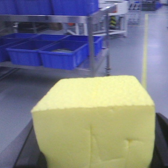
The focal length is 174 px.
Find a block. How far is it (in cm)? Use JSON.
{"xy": [97, 118], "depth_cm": 7.6}
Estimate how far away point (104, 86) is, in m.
0.093
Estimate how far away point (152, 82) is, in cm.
213.3
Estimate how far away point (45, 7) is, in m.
1.533
